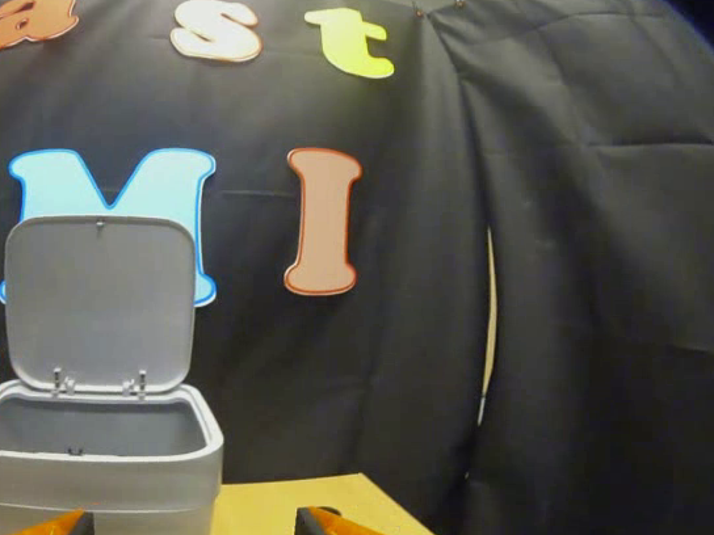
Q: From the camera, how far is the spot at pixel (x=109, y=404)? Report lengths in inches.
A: 13.9 inches
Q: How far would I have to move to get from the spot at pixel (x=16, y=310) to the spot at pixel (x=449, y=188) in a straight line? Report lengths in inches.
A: 31.5 inches
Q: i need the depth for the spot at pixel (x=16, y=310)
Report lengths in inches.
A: 11.8 inches
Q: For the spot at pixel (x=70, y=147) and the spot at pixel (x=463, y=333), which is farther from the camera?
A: The spot at pixel (x=463, y=333)
